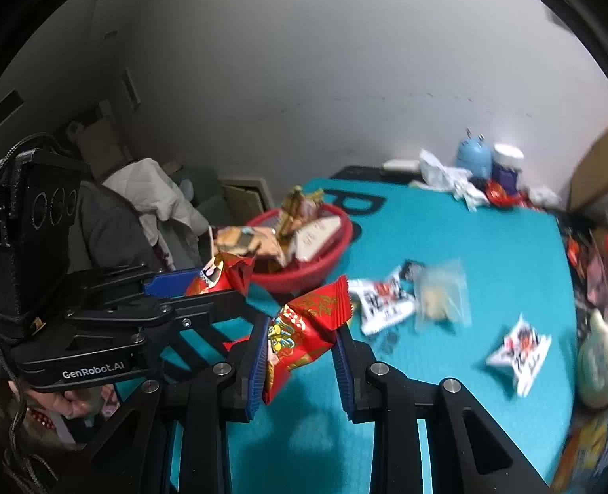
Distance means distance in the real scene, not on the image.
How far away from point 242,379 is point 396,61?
2.027ft

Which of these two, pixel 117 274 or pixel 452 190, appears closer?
pixel 117 274

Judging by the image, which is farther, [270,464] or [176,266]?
[176,266]

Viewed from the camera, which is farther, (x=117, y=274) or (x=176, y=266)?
(x=176, y=266)

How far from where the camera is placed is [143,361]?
0.077m

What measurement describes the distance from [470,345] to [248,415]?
0.242m

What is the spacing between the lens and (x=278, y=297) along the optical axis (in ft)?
1.088

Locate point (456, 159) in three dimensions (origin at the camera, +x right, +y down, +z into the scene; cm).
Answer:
(32.5, -19.0, 42.3)

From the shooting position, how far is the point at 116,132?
2100 millimetres

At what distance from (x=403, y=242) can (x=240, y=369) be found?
33.2 cm

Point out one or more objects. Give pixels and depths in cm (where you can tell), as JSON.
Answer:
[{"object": "black-and-white pack", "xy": [385, 305], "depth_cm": 25.8}, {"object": "clear bag", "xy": [443, 301]}]

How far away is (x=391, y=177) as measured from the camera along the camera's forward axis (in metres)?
0.539

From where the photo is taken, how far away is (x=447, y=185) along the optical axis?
421 mm

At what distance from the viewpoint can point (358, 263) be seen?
0.343 metres

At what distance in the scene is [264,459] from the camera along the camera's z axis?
0.163 metres

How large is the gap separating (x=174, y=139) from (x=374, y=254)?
1575 millimetres

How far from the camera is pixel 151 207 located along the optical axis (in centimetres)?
64.8

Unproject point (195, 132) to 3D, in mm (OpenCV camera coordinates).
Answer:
(-590, -632, 1135)
